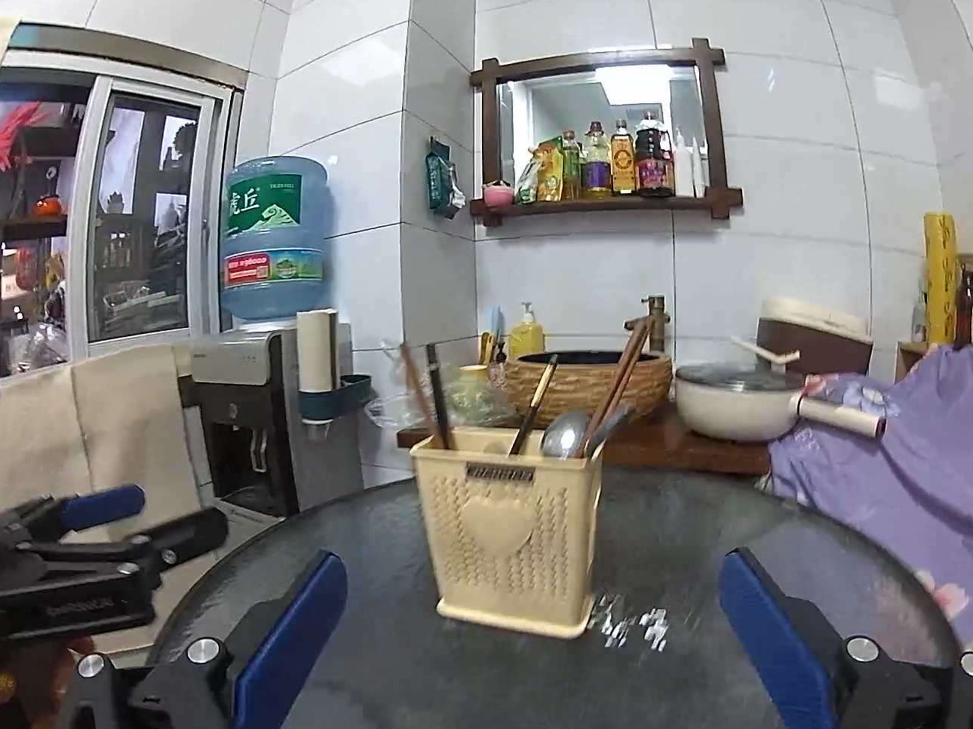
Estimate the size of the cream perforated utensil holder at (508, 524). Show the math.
Actual size: about 17.3 cm
Edges: (494, 626), (508, 429)
Apparent size = sqrt((508 - 494)^2 + (626 - 429)^2) = 197 px
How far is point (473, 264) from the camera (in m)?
1.355
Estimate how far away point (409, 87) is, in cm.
92.1
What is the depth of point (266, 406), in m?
0.863
